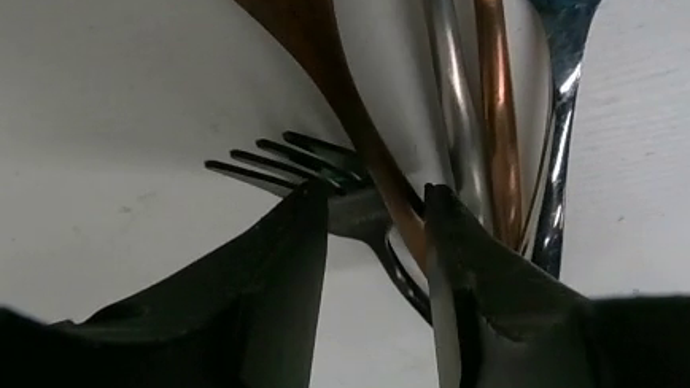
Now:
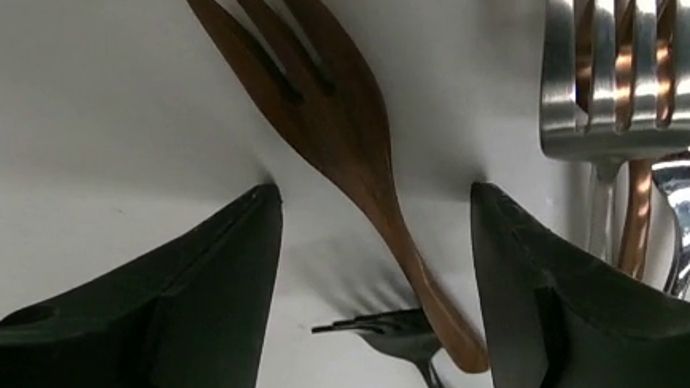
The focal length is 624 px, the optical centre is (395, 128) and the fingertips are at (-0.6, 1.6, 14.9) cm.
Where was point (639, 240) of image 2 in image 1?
[497, 50]
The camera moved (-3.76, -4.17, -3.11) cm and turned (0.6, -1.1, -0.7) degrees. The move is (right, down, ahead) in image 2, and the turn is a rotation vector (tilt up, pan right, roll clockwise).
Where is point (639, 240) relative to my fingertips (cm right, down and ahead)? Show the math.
In image 1: (497, 50)
Lens distortion: small
With the camera's turn undone = (497, 50) rotated by (-0.6, 1.1, 0.7) degrees = (510, 58)
Disparity in y = 58 - 240 = -182 px
Pixels from centre = 58 - 128 = -70 px
Depth = (focal length · move down - pixels from centre · move ahead) / disparity = (624 · (-4.17) - (-70) · (-3.11)) / (-182) = (-2602.08 - 217.7) / (-182) = -2819.78 / (-182) = 15.5 cm
Right of the camera = (x - centre x) · depth / focal length = (639 - 395) · 15.5 / 624 = 6.1 cm
Down from the camera = (y - centre y) · depth / focal length = (240 - 128) · 15.5 / 624 = 2.8 cm
Offset = (right, down, depth) - fingertips = (6.1, 2.8, 15.5) - (-0.6, 1.6, 14.9) = (6.7, 1.2, 0.6) cm
Between the fingers? no
